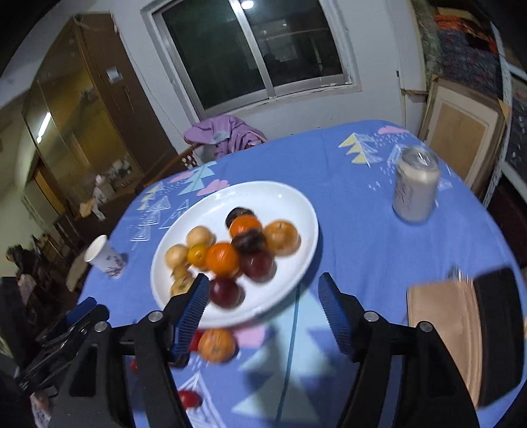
Euclidean the dark brown fruit at x=249, y=243–the dark purple-brown fruit at x=226, y=293 ... 6.2 cm.
estimated width of the dark brown fruit at x=249, y=243 ... 2.5 cm.
the drink can distance from viewpoint ... 18.0 cm.
the white plate at x=273, y=201 distance from the drink can at x=418, y=165 ... 22.4 cm.
